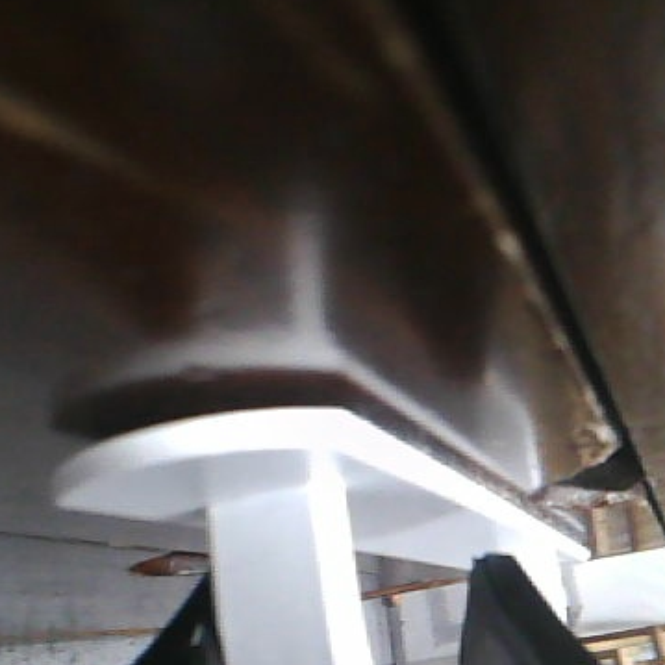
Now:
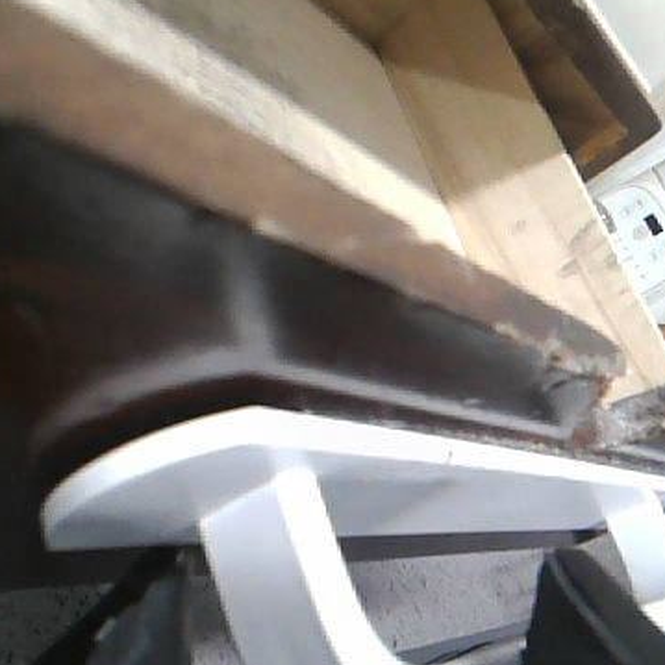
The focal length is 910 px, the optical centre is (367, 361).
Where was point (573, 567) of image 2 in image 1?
on the gripper
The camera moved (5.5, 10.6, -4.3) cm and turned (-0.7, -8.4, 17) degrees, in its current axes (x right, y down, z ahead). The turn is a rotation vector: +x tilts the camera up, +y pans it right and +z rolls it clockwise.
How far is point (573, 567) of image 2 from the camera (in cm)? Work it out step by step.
In image 1: it moves with the camera, so can't triangulate
Depth ≈ 10.9 cm
